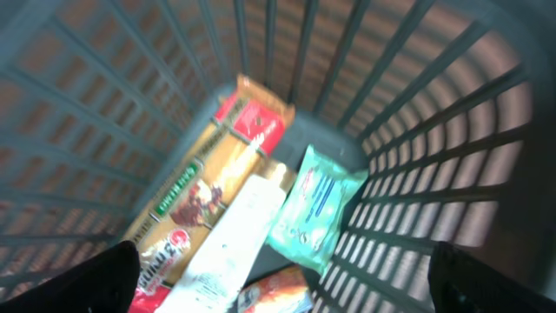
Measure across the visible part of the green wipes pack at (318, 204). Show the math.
Physical span ≈ 12.8 cm
Endpoints: (293, 261), (336, 164)
Span in pixels = √((336 − 293)² + (261 − 164)²) = 106 px
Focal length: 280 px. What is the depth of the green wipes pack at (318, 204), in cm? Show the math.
Depth = focal length × physical span ÷ span in pixels = 280 × 12.8 ÷ 106 = 33.8 cm
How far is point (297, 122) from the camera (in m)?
0.38
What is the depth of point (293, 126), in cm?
38.1
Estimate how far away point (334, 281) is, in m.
0.28
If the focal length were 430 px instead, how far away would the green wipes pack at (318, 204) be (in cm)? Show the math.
Depth = focal length × physical span ÷ span in pixels = 430 × 12.8 ÷ 106 = 51.9 cm
